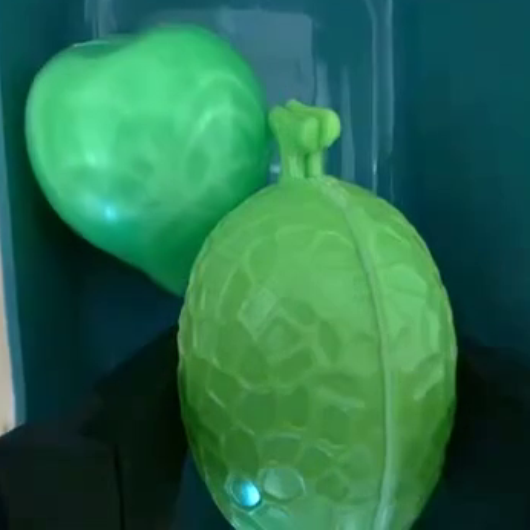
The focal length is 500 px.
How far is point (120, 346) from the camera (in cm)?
13.0
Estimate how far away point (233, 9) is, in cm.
12.3
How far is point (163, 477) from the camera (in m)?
0.08
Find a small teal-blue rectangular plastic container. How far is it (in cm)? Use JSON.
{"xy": [449, 62], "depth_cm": 11.5}
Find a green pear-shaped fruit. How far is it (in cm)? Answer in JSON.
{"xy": [147, 111], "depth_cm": 8.7}
